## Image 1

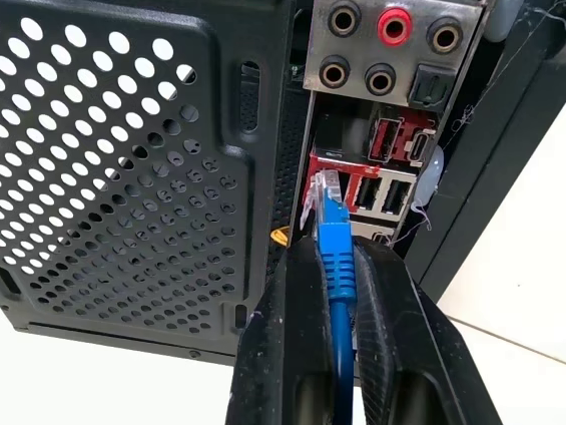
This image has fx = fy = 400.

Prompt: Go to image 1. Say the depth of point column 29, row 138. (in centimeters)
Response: The range from the camera to point column 29, row 138 is 12.0 cm.

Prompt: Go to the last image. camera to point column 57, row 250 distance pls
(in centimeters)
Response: From where the picture was taken, point column 57, row 250 is about 15.3 cm away.

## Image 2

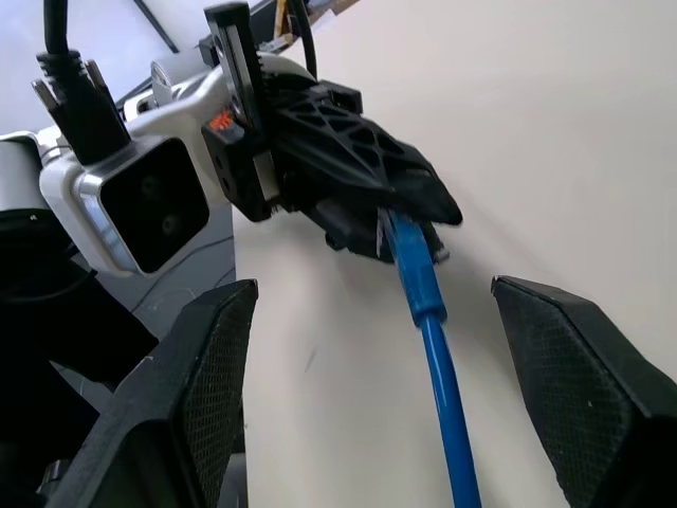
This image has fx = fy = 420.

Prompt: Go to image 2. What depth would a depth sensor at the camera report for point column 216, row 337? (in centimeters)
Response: The z-distance from the camera to point column 216, row 337 is 7.1 cm.

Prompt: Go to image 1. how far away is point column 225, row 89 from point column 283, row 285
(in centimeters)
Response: The distance from point column 283, row 285 to point column 225, row 89 is 5.9 cm.

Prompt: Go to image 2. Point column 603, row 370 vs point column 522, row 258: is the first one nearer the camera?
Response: yes

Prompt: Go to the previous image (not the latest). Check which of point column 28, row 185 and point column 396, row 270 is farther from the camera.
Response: Of point column 28, row 185 and point column 396, row 270, the more distant from the viewpoint is point column 28, row 185.

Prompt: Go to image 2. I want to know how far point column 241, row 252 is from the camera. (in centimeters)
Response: Along the camera's viewing axis, point column 241, row 252 is 30.3 cm out.

